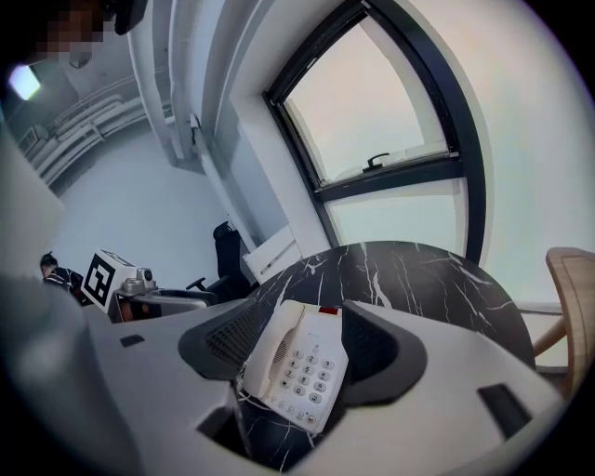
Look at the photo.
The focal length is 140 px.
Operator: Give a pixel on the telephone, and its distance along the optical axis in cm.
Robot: <298, 363>, 18.8 cm
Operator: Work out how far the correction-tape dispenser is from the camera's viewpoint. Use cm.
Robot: Not found.
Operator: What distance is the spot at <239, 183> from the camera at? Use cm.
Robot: 134.3
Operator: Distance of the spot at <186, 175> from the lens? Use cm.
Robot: 136.8
